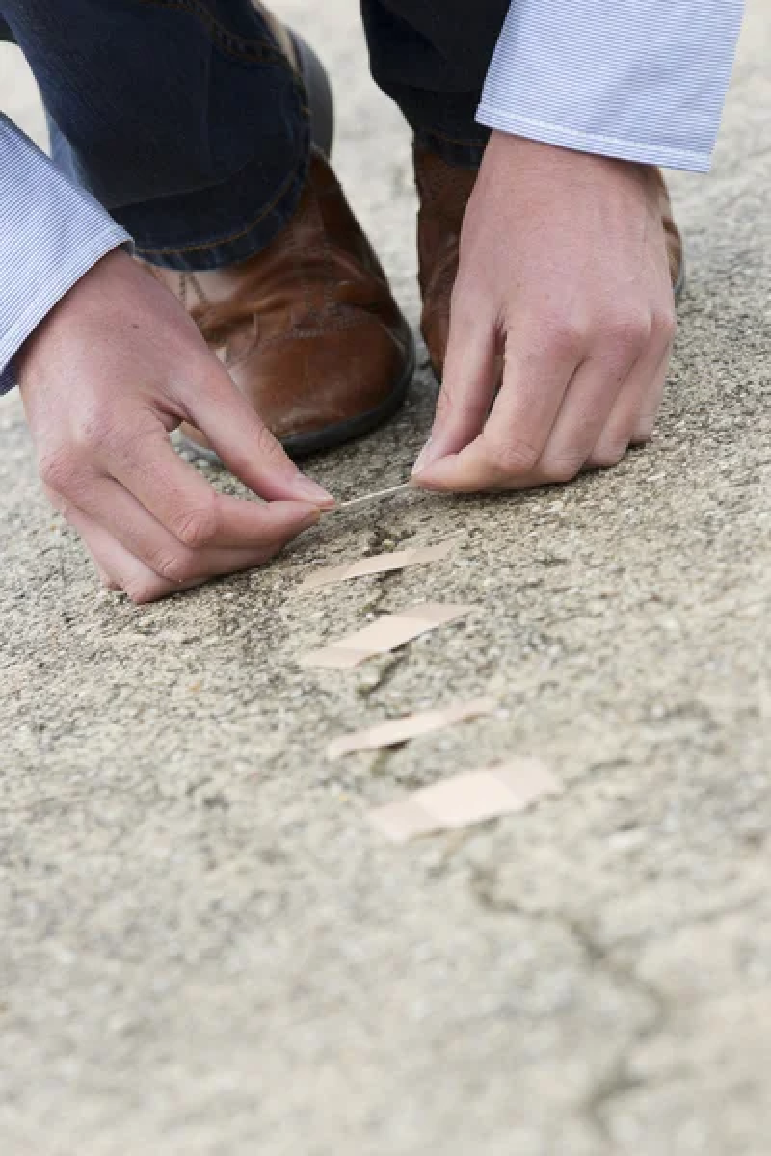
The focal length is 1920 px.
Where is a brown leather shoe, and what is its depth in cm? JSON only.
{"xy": [307, 309], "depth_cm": 91.7}
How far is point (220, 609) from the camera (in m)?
0.77
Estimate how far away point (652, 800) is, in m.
0.59
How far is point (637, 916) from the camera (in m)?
0.56
